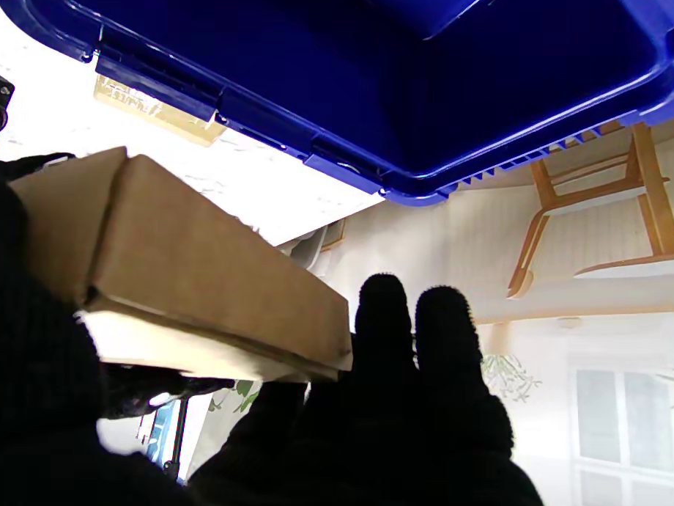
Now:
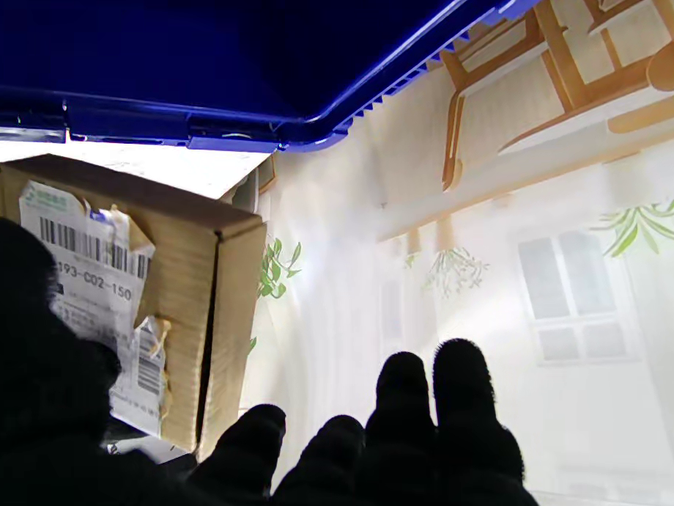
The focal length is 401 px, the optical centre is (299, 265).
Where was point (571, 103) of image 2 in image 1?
[661, 248]
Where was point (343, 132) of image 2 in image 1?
[445, 195]
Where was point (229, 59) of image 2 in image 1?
[363, 102]
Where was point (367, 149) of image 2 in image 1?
[439, 238]
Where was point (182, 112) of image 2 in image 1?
[311, 130]
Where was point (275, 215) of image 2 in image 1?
[330, 273]
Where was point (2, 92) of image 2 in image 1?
[181, 62]
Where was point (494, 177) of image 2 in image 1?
[564, 297]
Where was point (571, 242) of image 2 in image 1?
[636, 384]
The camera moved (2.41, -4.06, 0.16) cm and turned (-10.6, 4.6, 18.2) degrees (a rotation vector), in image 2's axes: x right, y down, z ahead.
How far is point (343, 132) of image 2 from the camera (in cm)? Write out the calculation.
Match in image 1: (445, 195)
Lens distortion: small
With the camera's turn undone = (445, 195) rotated by (10.6, -4.6, -18.2) degrees = (376, 79)
Shift in y = 79 - 132 = -53 px
Pixels from centre = 79 - 265 = -186 px
Depth = (focal length * move down - pixels from centre * move ahead) / shift = (401 * (-4.06) - (-186) * 0.16) / (-53) = (-1628.06 - (-29.76)) / (-53) = -1598.3 / (-53) = 30.2 cm
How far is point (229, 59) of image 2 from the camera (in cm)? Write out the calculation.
Match in image 1: (363, 102)
Lens distortion: small
With the camera's turn undone = (363, 102) rotated by (10.6, -4.6, -18.2) degrees = (264, 1)
Shift in y = 1 - 59 = -58 px
Pixels from centre = 1 - 265 = -264 px
Depth = (focal length * move down - pixels from centre * move ahead) / shift = (401 * (-4.06) - (-264) * 0.16) / (-58) = (-1628.06 - (-42.24)) / (-58) = -1585.82 / (-58) = 27.3 cm
